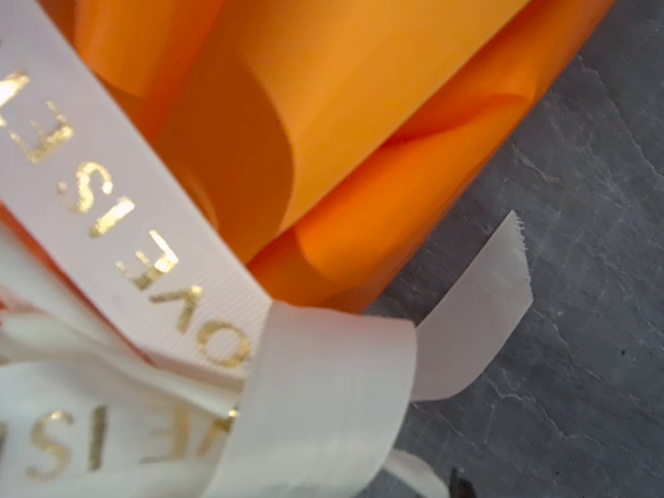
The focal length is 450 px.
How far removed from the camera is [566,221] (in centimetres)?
15.0

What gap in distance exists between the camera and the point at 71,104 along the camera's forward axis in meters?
0.082

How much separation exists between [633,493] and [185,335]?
0.162 m

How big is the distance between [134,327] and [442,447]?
110 mm

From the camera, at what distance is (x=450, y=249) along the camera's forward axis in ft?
0.503

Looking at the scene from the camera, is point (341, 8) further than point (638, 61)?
No

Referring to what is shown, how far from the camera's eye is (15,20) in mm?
82

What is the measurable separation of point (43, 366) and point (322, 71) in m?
0.062

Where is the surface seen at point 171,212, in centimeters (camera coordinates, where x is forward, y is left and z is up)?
(8.2, 2.5, 0.6)

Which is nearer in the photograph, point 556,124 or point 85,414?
point 85,414

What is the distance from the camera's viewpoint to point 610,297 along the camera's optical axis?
0.147m

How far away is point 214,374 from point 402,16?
0.064 m

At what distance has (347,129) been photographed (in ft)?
0.264

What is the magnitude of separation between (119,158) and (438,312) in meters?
0.105

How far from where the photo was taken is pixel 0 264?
0.275 ft

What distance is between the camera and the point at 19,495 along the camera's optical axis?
0.077 metres

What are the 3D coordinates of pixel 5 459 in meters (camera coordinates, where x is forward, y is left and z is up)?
(0.079, 0.045, -0.029)

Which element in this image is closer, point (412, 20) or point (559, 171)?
point (412, 20)

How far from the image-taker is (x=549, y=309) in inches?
5.86

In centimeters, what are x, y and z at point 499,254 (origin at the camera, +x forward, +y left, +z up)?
(15.2, -6.1, -0.2)
